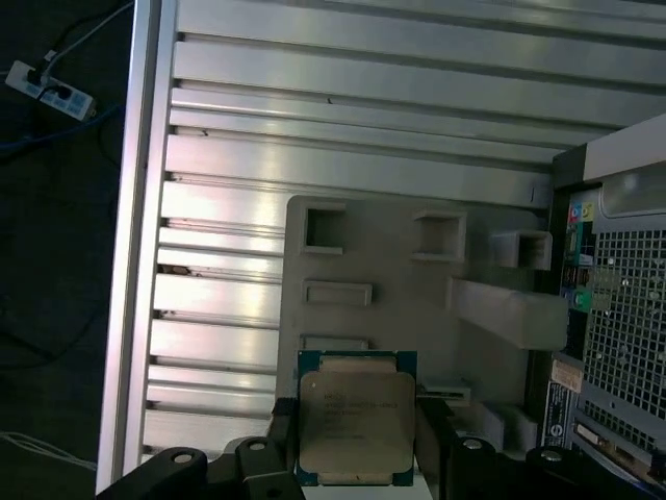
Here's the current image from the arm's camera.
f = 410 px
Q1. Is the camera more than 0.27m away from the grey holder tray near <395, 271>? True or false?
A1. true

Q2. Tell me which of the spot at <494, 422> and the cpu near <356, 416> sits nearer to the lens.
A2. the cpu near <356, 416>

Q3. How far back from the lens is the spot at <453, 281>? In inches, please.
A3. 13.6in

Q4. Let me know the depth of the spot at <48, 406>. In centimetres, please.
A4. 116.6cm

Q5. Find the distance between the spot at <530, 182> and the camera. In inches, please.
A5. 14.2in

